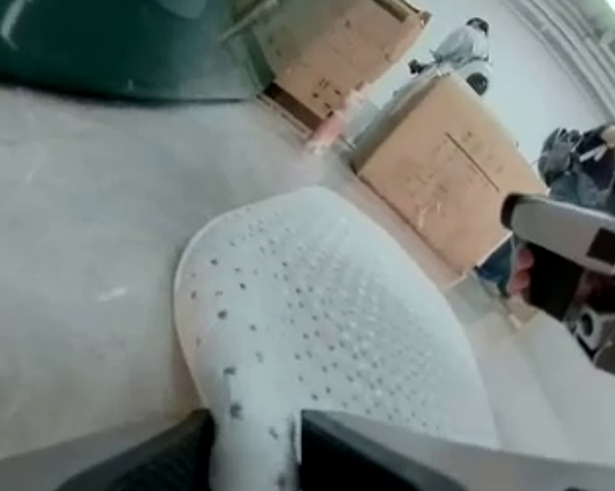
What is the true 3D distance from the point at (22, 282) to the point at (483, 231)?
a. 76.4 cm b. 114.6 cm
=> b. 114.6 cm
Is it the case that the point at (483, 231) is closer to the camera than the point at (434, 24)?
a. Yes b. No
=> a. Yes
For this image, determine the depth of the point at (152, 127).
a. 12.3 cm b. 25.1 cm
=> b. 25.1 cm
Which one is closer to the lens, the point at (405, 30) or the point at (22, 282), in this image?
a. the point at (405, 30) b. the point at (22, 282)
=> b. the point at (22, 282)
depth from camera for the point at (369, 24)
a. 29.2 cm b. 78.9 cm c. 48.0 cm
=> b. 78.9 cm
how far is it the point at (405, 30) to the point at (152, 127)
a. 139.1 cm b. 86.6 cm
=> b. 86.6 cm
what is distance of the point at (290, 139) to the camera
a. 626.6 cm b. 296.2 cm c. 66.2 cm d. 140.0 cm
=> c. 66.2 cm
